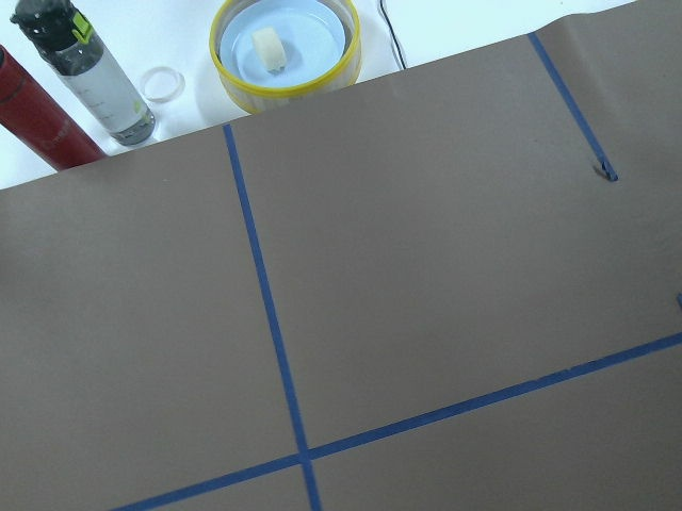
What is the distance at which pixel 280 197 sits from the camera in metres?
0.567

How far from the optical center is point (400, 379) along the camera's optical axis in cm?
49.0

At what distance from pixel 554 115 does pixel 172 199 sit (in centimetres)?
45.7

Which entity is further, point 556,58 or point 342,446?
point 556,58

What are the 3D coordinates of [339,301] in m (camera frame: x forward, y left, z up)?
(0.521, 0.002, -0.046)

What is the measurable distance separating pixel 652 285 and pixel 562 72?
27.4 cm

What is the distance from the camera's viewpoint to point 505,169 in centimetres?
56.0

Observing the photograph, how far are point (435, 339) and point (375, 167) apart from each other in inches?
8.16

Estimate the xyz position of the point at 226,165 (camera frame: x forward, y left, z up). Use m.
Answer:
(0.587, 0.136, 0.110)

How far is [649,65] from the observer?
1.944 ft

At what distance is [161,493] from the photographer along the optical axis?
47.0 centimetres

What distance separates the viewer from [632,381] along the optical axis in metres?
0.473

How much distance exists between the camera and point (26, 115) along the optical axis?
0.529 metres

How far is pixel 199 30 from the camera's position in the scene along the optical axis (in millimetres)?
722

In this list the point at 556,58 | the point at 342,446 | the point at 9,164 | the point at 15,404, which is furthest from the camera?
the point at 9,164

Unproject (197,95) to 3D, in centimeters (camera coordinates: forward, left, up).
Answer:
(68.1, 19.8, 22.4)

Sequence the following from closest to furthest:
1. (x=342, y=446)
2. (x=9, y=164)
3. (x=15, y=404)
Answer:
(x=342, y=446) → (x=15, y=404) → (x=9, y=164)

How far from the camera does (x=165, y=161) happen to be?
0.594 m

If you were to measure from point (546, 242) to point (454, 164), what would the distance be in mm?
132

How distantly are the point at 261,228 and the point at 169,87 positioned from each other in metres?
0.284

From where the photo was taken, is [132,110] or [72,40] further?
[132,110]

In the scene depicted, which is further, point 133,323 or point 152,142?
point 152,142

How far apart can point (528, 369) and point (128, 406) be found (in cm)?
39.9
